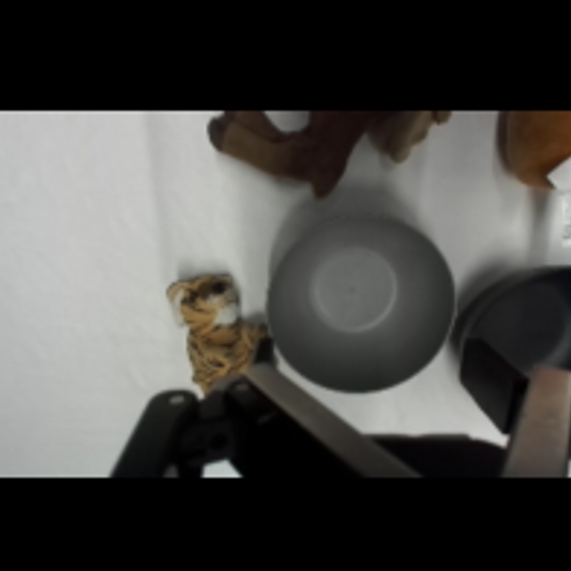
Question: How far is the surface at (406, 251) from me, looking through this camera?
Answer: Around 343 mm.

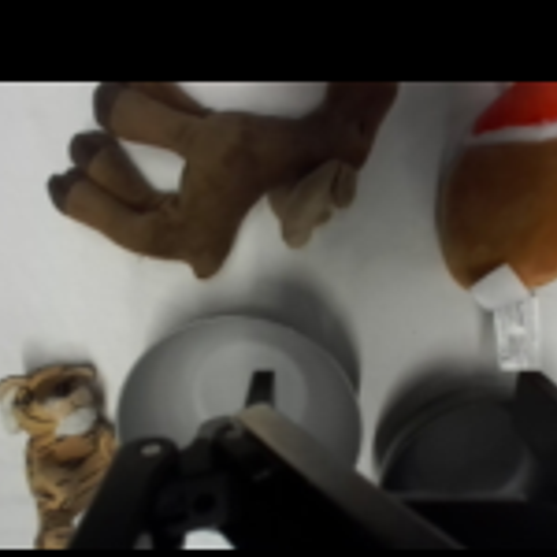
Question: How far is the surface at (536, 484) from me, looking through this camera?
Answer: Around 355 mm.

